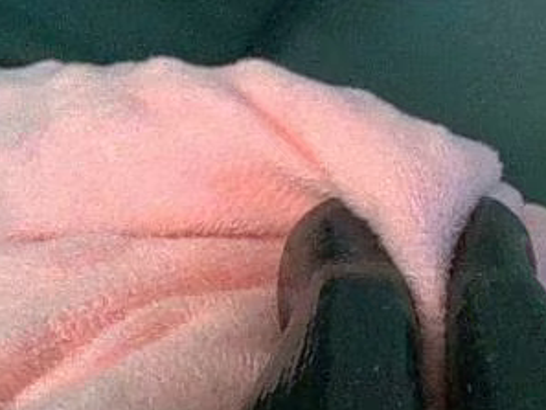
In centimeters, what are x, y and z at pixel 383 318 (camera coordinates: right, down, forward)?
(1.1, 1.1, 7.1)

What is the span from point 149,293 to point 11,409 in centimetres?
2.3

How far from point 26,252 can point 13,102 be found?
0.124 ft

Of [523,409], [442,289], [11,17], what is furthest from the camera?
[11,17]

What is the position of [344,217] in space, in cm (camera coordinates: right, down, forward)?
(0.9, 0.2, 9.2)

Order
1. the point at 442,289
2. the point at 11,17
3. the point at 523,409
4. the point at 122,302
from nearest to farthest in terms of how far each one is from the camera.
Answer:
the point at 523,409
the point at 442,289
the point at 122,302
the point at 11,17

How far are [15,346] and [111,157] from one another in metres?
0.033

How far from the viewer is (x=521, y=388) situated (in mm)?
61

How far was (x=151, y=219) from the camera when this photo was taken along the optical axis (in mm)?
119

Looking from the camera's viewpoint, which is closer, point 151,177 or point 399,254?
point 399,254

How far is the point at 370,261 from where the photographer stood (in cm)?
8.1

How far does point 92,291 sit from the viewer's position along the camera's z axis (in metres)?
0.111

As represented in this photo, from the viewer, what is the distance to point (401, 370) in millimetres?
65

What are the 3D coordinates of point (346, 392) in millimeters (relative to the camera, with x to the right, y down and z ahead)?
(6, 16, 62)

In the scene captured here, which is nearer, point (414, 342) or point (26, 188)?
point (414, 342)

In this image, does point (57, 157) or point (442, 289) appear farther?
point (57, 157)

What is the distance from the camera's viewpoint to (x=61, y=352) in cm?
10.7

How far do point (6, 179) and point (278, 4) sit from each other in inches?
19.49

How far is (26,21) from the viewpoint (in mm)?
528

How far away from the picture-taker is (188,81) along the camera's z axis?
0.128 metres

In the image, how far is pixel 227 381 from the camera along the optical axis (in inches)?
3.39

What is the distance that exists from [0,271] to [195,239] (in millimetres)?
33
